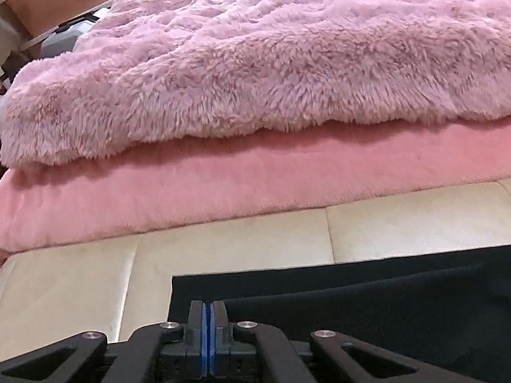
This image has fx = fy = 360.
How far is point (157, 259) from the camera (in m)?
0.372
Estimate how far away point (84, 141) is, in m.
0.402
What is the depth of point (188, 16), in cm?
49.6
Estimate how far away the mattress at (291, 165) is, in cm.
38.8
